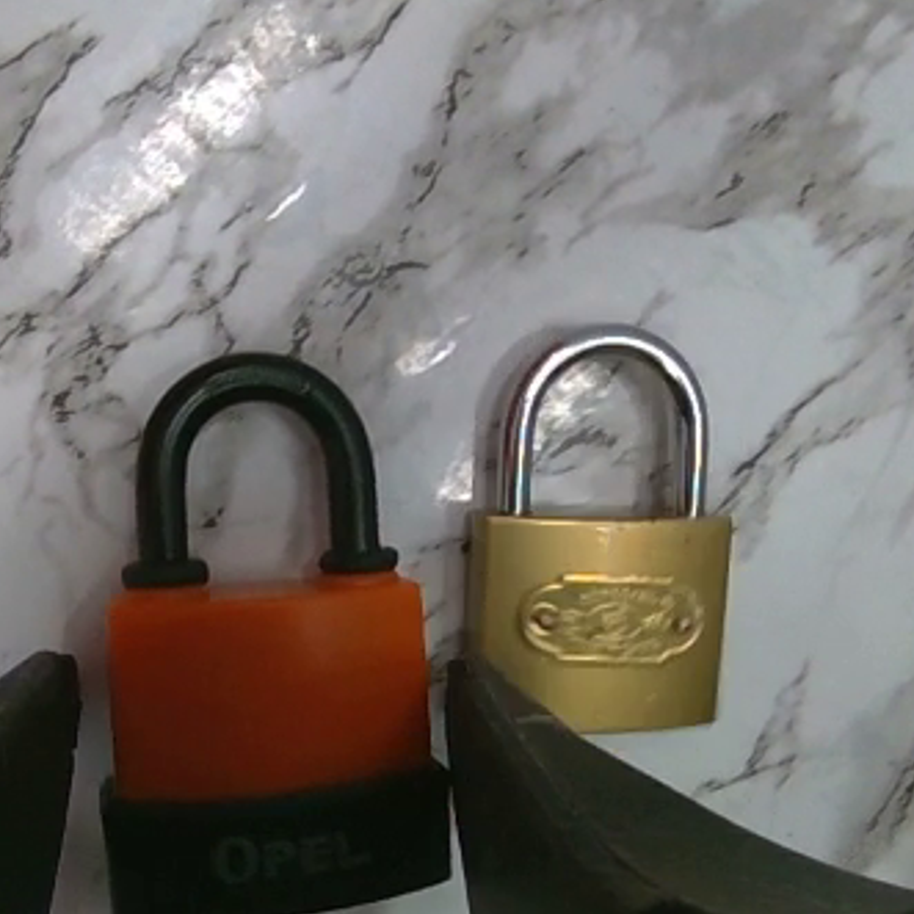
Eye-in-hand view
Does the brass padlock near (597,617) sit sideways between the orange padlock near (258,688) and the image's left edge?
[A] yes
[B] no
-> B
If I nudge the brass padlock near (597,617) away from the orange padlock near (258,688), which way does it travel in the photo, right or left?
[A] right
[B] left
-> A
